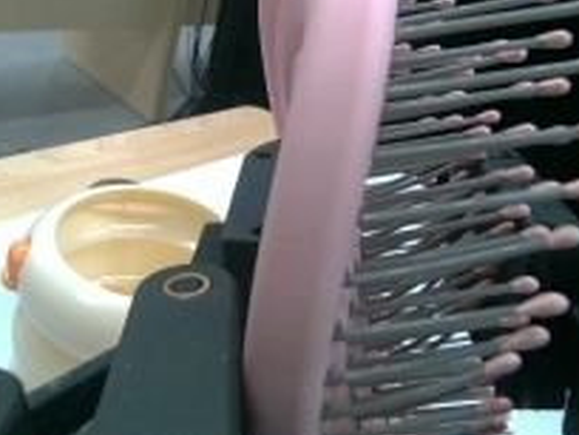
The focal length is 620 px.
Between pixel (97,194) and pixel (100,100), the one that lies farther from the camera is pixel (100,100).
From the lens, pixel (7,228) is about 40 cm away.
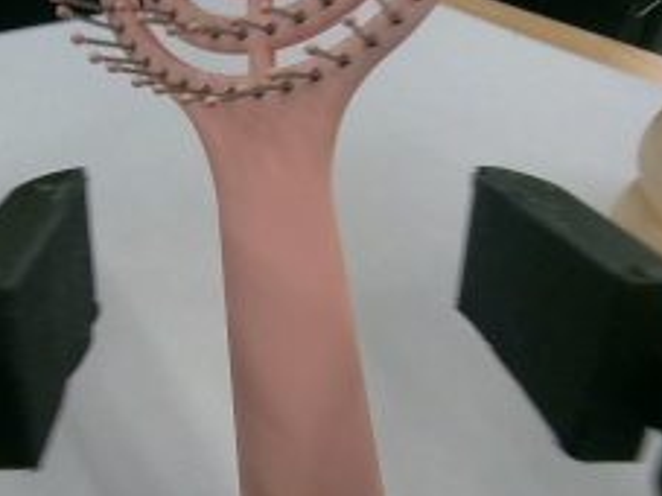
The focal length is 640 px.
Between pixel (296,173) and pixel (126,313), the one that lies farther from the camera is pixel (126,313).
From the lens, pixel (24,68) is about 38 cm away.
